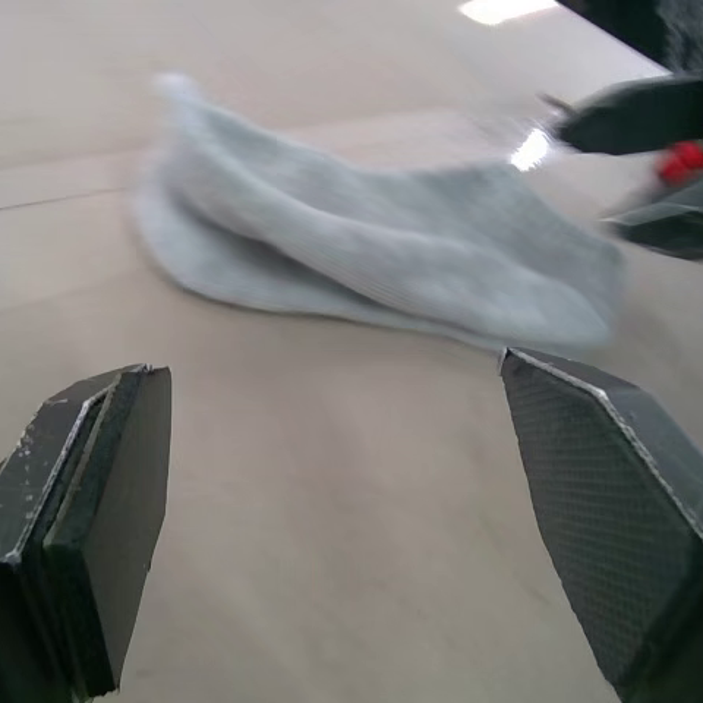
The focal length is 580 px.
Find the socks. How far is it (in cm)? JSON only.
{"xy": [381, 257], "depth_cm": 19.8}
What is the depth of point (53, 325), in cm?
15.8
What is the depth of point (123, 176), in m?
0.209
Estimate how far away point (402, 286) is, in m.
0.199
